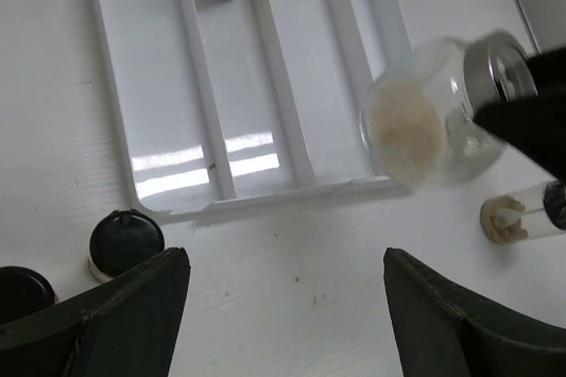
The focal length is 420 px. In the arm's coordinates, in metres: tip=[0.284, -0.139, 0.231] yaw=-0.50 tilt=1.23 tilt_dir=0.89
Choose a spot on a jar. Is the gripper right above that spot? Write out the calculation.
Jar: pixel (422, 136)
Going straight down, the gripper lands at: (172, 302)
Gap right in the image ≈ 0.116 m
Gap up in the image ≈ 0.094 m
Image right, in the arm's axes = (cos(yaw), sin(yaw)) = (cos(-0.50), sin(-0.50)) = (0.878, -0.479)
Image up, in the arm's axes = (-sin(yaw), cos(yaw)) = (0.479, 0.878)
Move = gap right * image right + gap up * image up = 0.116 * (0.878, -0.479) + 0.094 * (0.479, 0.878) = (0.147, 0.027) m
New position = tip + move = (0.284, -0.139) + (0.147, 0.027) = (0.431, -0.112) m
Distance to move = sqrt(0.147^2 + 0.027^2) = 0.149 m
Lined up (within 0.02 m)? 0.149 >= 0.02, so no
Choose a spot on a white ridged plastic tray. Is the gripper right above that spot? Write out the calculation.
White ridged plastic tray: pixel (240, 92)
Going straight down, the gripper lands at: (172, 302)
Gap right in the image ≈ 0.048 m
Gap up in the image ≈ 0.203 m
Image right, in the arm's axes = (cos(yaw), sin(yaw)) = (cos(-0.50), sin(-0.50)) = (0.878, -0.479)
Image up, in the arm's axes = (-sin(yaw), cos(yaw)) = (0.479, 0.878)
Move = gap right * image right + gap up * image up = 0.048 * (0.878, -0.479) + 0.203 * (0.479, 0.878) = (0.139, 0.155) m
New position = tip + move = (0.284, -0.139) + (0.139, 0.155) = (0.423, 0.016) m
Distance to move = sqrt(0.139^2 + 0.155^2) = 0.208 m
Lined up (within 0.02 m)? 0.208 >= 0.02, so no
